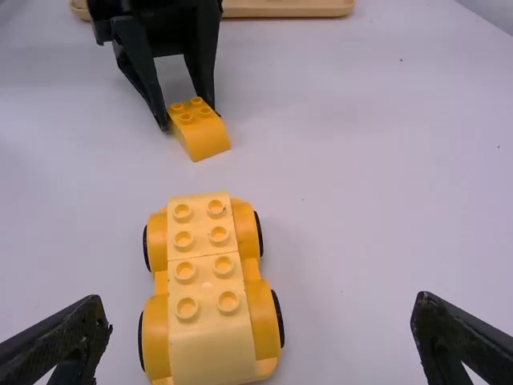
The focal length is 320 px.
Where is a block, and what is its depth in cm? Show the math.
Location: (198, 128)
Endpoints: (175, 136), (220, 119)
Span in the image = sqrt((220 - 175)^2 + (136 - 119)^2) = 48 px
Real span: about 3.7 cm
Distance from the camera = focal length * real span / span in the image = 320 * 3.7 / 48 = 24.7 cm
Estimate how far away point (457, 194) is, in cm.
22.2
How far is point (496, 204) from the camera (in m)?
0.217
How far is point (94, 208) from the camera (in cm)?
20.5
